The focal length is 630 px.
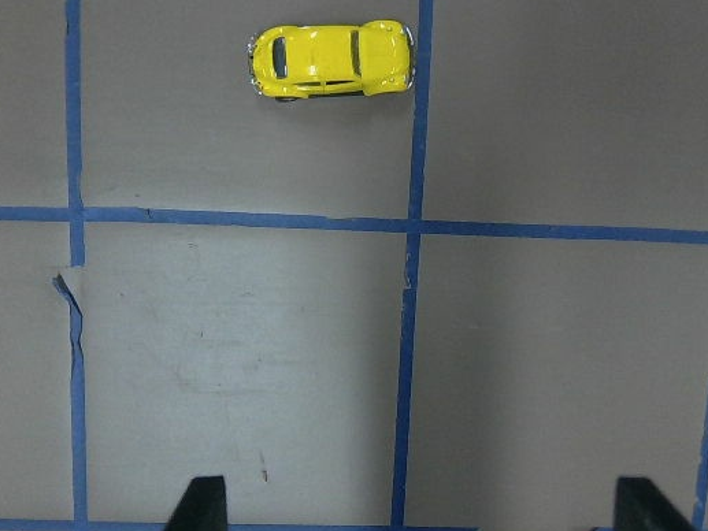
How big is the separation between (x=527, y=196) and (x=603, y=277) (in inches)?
3.33

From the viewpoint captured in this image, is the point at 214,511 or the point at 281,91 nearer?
the point at 214,511

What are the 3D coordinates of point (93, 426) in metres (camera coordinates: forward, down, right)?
(0.478, 0.120, -0.194)

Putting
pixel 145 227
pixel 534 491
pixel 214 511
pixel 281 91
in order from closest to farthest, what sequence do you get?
pixel 214 511
pixel 281 91
pixel 145 227
pixel 534 491

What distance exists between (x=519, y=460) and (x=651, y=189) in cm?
22.9

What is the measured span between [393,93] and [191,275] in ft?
0.643

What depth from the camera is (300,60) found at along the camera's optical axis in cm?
41.4

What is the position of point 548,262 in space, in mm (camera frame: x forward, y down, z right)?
(468, -3, 145)

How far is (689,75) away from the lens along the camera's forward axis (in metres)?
0.449

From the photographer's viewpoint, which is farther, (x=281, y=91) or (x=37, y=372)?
(x=37, y=372)

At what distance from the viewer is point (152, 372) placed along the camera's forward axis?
0.473m

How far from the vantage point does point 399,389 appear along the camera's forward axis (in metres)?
0.480

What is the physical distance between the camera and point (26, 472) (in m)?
0.482

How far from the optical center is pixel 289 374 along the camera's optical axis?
0.476 meters

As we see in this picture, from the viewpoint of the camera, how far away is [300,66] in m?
0.415

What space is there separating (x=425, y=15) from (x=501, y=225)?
0.158m

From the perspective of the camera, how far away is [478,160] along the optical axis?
456mm

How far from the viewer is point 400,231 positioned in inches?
18.19

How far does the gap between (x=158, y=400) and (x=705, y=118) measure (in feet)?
1.488

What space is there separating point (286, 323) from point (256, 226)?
75 mm

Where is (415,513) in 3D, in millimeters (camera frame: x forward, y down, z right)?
(495, 194, 48)

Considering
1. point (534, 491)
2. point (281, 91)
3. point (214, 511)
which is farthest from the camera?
point (534, 491)

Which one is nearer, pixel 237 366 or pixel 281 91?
pixel 281 91
